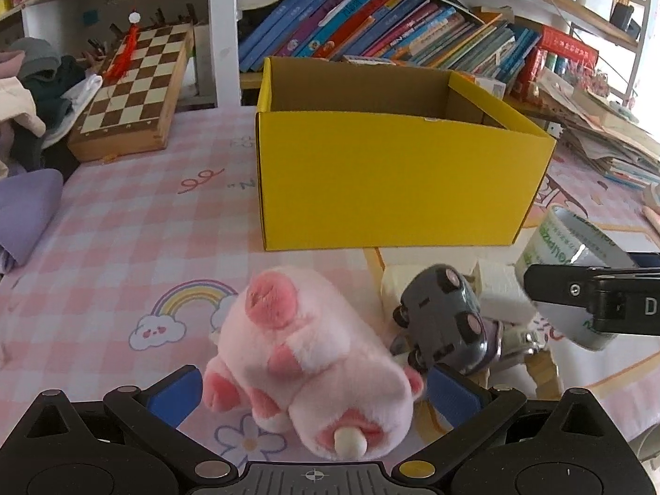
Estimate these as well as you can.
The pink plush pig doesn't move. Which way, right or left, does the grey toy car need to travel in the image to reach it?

Left.

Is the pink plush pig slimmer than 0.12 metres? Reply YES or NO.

YES.

